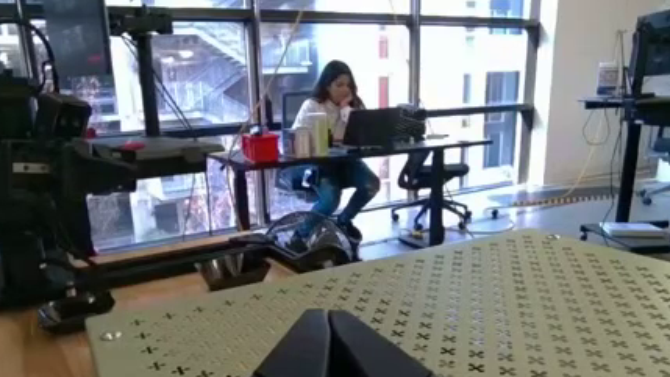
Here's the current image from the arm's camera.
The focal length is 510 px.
- I need the approach-axis distance from the fingertips to the pale green perforated board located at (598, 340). Answer in inches.
- 3.4 inches
- To line the hand up with the pale green perforated board, how far left or right, and how far up or down, in inches?
- 4.8 inches to the right / 2.2 inches down
